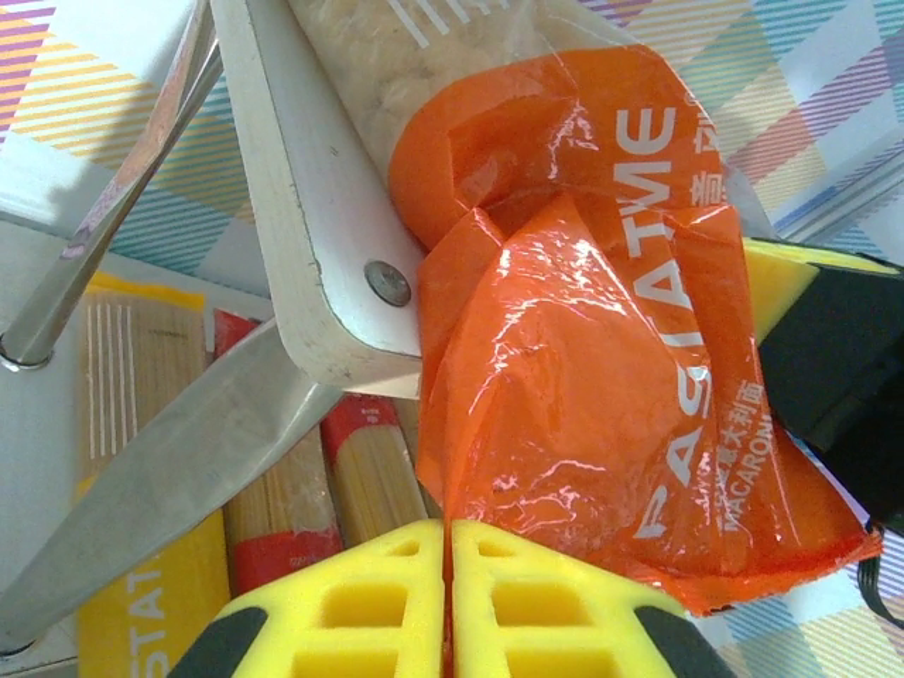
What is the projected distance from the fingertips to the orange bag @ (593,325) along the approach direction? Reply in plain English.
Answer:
It's 0.041m.
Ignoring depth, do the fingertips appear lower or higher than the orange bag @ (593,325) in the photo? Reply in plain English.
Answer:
The fingertips are lower in the photo.
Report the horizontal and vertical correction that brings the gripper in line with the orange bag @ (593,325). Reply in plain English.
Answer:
You'd go 0.032m to the right and 0.023m up.
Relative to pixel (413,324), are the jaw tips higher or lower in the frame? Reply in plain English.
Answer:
In the frame, the jaw tips appear lower than pixel (413,324).
